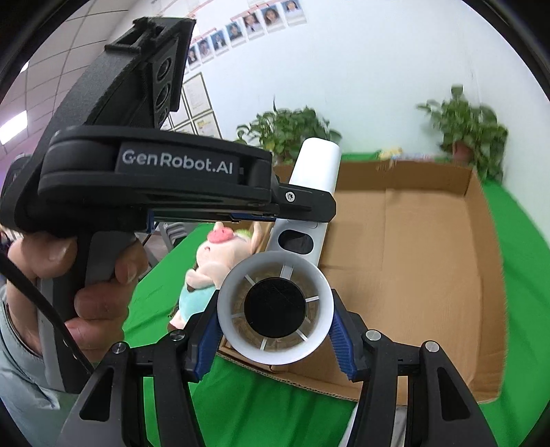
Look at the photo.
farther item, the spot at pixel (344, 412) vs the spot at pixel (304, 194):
The spot at pixel (344, 412).
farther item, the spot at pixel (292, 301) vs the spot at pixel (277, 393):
The spot at pixel (277, 393).
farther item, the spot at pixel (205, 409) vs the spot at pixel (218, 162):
The spot at pixel (205, 409).
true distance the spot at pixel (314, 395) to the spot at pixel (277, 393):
5.1 centimetres.
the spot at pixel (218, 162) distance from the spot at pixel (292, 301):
7.2 centimetres.
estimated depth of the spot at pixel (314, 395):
22.4 centimetres.
